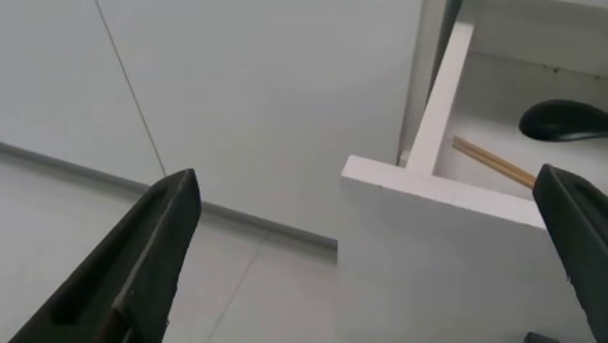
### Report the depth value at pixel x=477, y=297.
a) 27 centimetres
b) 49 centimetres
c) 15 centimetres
a

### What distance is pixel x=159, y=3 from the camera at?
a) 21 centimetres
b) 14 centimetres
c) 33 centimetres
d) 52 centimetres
d

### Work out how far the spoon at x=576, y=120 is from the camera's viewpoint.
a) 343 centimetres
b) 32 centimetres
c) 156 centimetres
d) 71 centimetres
b

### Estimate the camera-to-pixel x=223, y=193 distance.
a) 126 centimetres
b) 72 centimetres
b

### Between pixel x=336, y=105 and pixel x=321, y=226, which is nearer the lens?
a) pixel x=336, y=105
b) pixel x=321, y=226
a

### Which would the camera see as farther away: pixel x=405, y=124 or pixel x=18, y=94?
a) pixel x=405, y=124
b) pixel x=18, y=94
b

